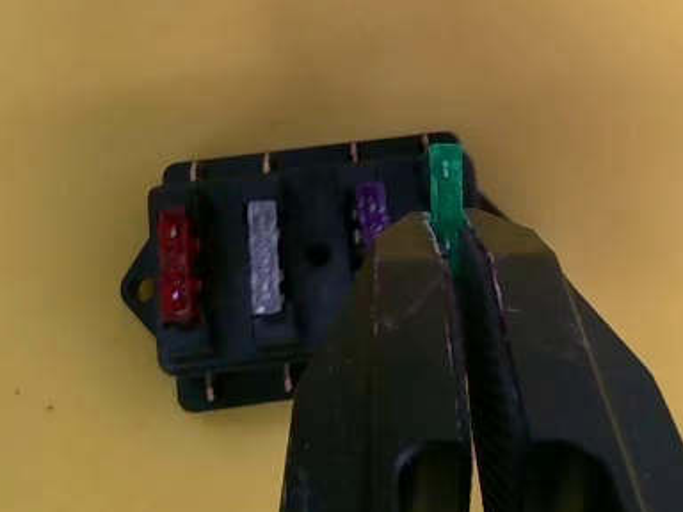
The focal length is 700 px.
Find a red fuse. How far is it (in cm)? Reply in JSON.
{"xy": [180, 287], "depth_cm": 12.3}
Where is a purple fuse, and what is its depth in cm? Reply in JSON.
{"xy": [370, 207], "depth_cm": 13.0}
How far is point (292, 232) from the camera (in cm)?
13.1
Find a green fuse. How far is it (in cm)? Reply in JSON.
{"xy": [445, 155], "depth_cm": 10.4}
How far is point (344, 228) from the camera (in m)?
0.131
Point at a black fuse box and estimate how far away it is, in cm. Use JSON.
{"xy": [239, 278], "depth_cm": 12.9}
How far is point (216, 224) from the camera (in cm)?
13.1
